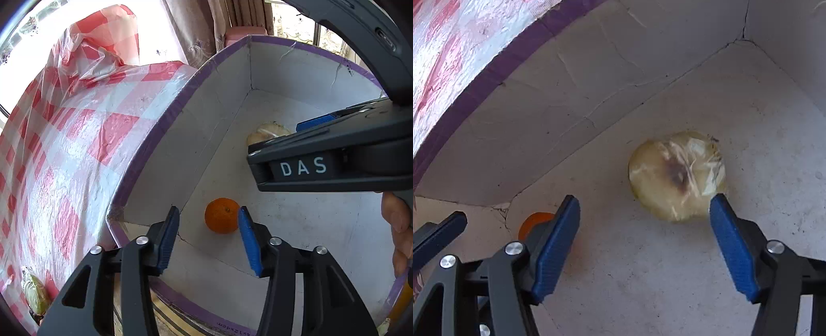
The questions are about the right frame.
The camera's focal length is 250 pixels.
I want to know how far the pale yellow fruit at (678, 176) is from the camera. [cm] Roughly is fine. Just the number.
15
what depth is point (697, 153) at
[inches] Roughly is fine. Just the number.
6
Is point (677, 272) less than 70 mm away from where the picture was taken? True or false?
false
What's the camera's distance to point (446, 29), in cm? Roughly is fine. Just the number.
15
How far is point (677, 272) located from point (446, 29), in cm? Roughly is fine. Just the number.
28
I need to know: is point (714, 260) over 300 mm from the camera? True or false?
false
